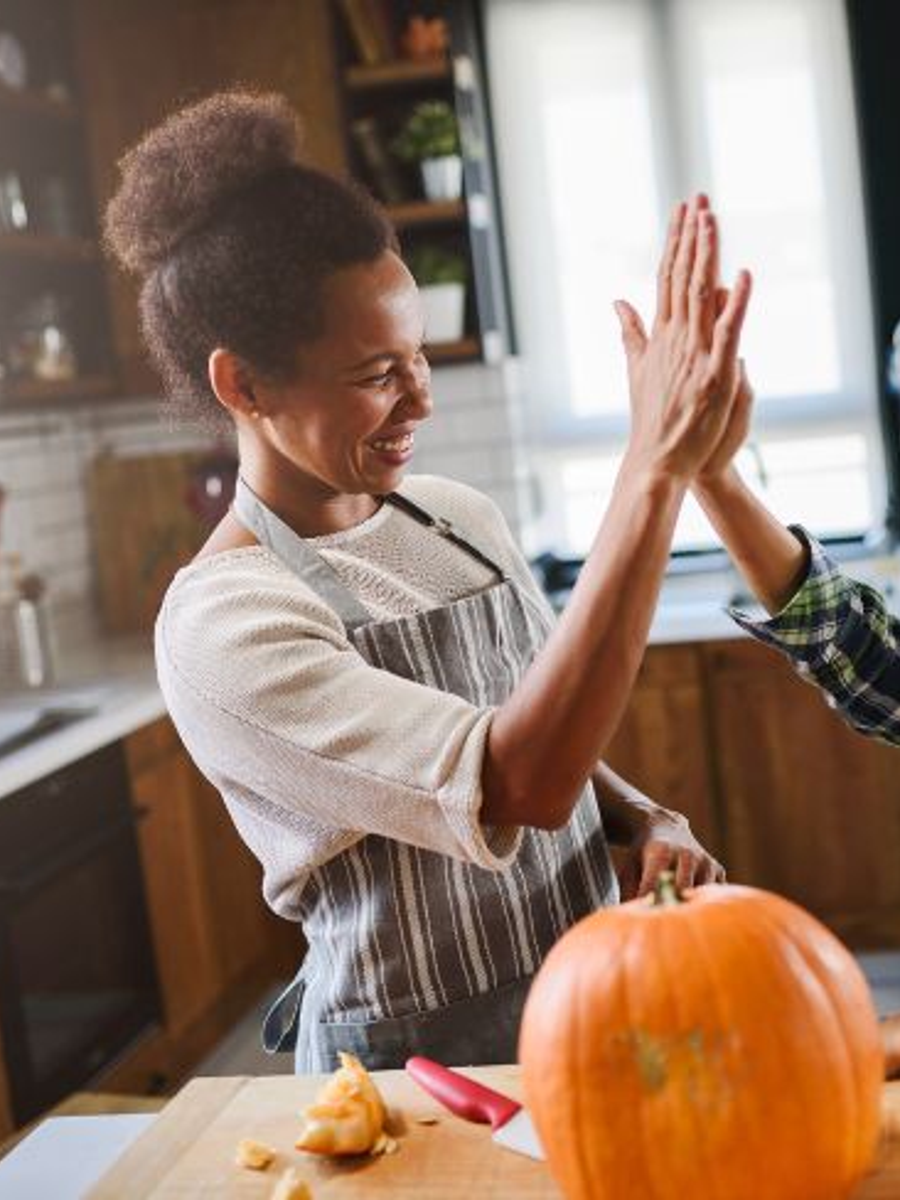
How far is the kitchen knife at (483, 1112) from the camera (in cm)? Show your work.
Opposite edges: (405, 1063), (543, 1152)
True span across the view ~ 10.4 cm
Span in the image = sqrt((543 - 405)**2 + (1152 - 1063)**2) = 164 px
Focal length ~ 1690 px
Depth = focal length * true span / span in the image = 1690 * 10.4 / 164 = 107.2 cm
